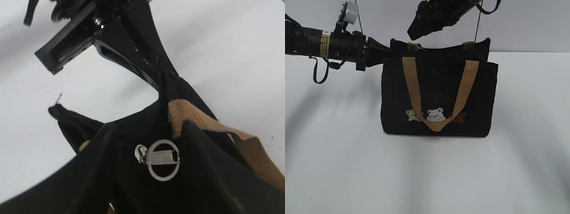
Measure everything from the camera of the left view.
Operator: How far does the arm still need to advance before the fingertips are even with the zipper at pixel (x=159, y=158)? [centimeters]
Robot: 1.3 cm
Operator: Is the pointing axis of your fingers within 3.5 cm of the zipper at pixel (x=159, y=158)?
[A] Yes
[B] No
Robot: [A]
